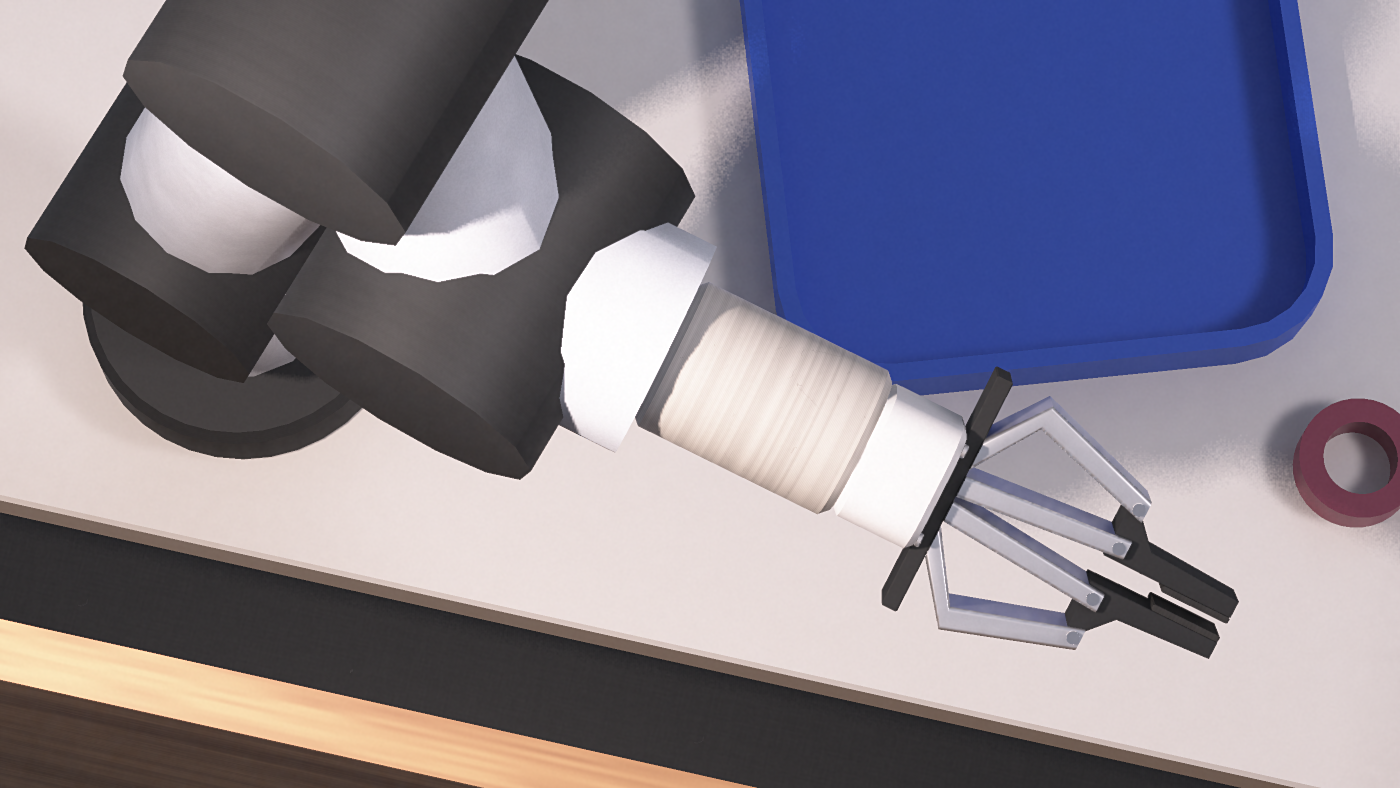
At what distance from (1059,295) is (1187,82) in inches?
4.52

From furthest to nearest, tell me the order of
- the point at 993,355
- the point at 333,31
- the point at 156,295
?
1. the point at 993,355
2. the point at 156,295
3. the point at 333,31

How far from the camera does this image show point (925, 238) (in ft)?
6.13

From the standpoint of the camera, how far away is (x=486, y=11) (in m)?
1.33

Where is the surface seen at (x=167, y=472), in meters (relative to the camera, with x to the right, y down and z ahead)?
(-0.230, 0.034, 1.839)

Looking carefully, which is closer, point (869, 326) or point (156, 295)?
point (156, 295)

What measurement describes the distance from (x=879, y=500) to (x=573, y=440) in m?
0.42

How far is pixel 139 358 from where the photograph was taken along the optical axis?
1.82 metres

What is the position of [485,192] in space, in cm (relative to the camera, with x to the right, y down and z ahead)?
(-7.0, -6.5, 138.2)

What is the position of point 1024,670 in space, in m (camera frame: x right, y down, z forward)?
(0.139, 0.118, 1.823)

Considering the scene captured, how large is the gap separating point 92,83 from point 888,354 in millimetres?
372

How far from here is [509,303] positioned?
1.41 metres

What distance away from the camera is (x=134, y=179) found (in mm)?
1616

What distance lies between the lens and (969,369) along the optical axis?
182.6 cm

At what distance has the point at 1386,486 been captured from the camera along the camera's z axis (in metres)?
1.83

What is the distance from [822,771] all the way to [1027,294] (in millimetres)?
661

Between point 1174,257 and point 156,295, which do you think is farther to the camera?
point 1174,257

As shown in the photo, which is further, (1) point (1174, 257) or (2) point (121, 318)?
(1) point (1174, 257)

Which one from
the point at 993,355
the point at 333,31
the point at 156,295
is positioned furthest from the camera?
the point at 993,355

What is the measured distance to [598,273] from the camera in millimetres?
1424

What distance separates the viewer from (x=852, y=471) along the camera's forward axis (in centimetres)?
144.2

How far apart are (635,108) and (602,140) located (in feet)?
1.52

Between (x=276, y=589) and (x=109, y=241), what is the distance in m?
0.87
